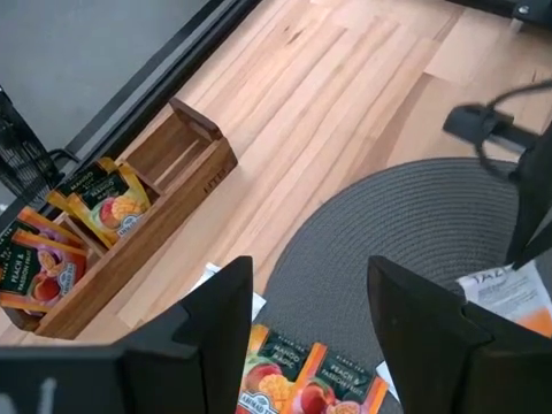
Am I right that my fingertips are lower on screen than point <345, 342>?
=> No.
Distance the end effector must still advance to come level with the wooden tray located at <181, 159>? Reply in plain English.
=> The gripper's remaining advance to be level with the wooden tray located at <181, 159> is 30.7 centimeters.
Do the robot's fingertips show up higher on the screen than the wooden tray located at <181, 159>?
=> No.
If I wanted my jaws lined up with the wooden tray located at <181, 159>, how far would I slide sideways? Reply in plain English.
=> Measured left/right from the fingertips, the wooden tray located at <181, 159> sits 11.8 centimeters to the left.
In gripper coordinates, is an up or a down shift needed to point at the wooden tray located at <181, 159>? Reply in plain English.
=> For pointing at the wooden tray located at <181, 159>, the required vertical shift in gripper coordinates is down.
